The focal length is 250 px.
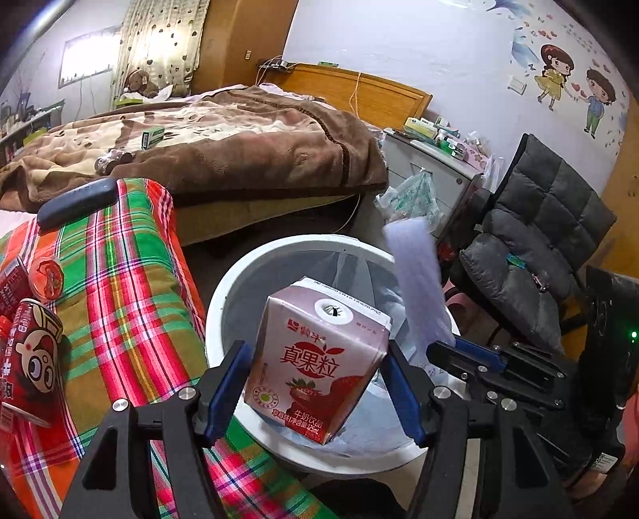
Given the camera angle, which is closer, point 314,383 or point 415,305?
point 314,383

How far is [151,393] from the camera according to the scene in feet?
0.40

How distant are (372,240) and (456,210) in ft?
1.38

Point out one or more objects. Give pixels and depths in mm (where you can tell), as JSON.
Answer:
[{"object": "dark case", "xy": [76, 202]}, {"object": "pink strawberry milk carton", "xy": [319, 361], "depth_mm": 98}, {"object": "white trash bin", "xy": [223, 288], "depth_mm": 192}, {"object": "plaid-covered table", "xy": [120, 288], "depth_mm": 163}, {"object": "brown blanket", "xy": [239, 152], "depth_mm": 560}, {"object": "grey chair", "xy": [540, 248]}]

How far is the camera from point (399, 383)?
86 millimetres

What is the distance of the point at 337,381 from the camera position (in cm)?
9.7

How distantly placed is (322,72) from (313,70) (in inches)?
3.83

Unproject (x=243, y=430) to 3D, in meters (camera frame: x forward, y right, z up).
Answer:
(0.126, -0.045, -0.093)

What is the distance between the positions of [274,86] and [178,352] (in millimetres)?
1888

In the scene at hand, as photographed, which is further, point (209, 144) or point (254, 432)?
point (209, 144)

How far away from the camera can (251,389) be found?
11.0 cm

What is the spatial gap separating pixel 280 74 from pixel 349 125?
1.18 metres

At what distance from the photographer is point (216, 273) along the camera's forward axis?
2.522 feet

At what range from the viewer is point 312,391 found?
0.10 metres

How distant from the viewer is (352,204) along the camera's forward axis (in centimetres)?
100.1

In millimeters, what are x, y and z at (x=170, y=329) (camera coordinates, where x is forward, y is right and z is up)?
(157, -109, -37)

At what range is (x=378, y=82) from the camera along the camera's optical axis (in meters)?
1.01

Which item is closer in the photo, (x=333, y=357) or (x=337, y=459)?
(x=333, y=357)
